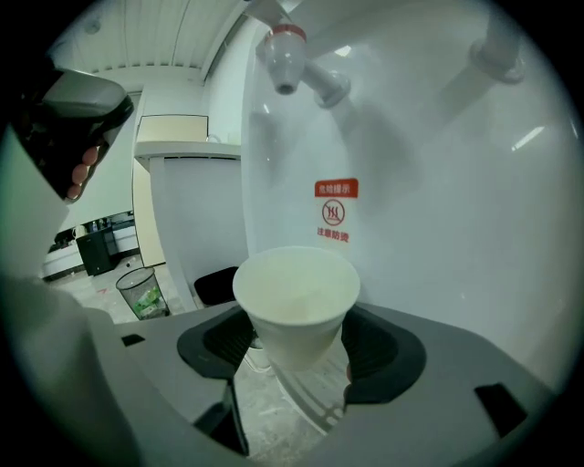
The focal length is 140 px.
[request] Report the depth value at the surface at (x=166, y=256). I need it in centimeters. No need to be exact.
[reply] 39 centimeters
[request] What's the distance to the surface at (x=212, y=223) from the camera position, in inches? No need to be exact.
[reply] 20 inches
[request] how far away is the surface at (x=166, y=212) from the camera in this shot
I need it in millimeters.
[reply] 383 millimeters
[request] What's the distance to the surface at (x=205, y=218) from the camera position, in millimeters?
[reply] 496 millimeters
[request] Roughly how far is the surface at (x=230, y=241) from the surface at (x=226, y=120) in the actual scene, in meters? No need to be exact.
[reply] 1.04 meters
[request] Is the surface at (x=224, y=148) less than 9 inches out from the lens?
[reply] no
